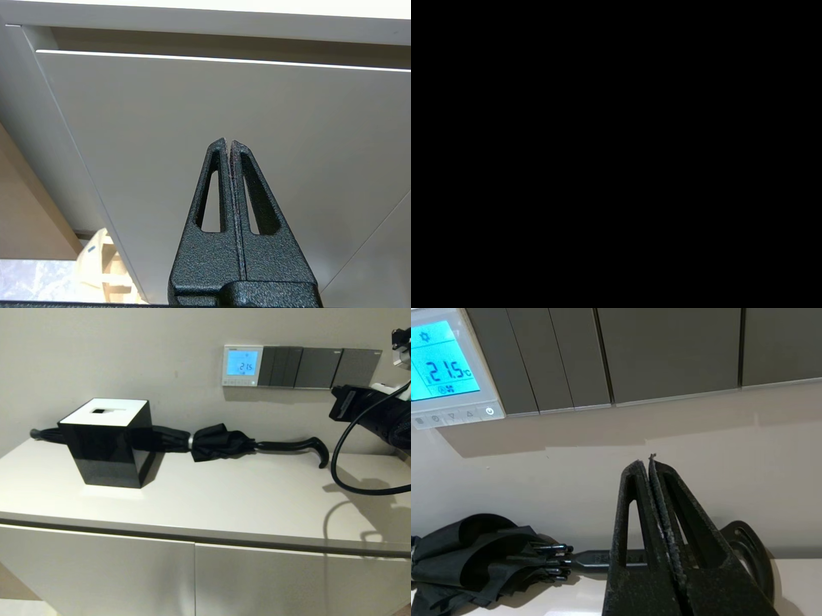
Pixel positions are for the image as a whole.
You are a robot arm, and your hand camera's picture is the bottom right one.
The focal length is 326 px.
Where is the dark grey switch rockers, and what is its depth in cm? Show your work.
Position in the image: (563, 355)
Endpoints: (561, 357), (600, 349)
Size in the image = sqrt((600 - 561)**2 + (357 - 349)**2) = 40 px
Real size ~ 2.7 cm
Depth = focal length * real size / size in the image = 326 * 2.7 / 40 = 22.0 cm
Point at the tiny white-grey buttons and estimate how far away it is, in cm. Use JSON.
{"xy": [451, 416], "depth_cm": 26.2}
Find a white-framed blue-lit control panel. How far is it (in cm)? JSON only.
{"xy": [425, 364], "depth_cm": 23.5}
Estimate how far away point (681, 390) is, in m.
0.219
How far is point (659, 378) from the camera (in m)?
0.215
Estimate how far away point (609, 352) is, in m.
0.209
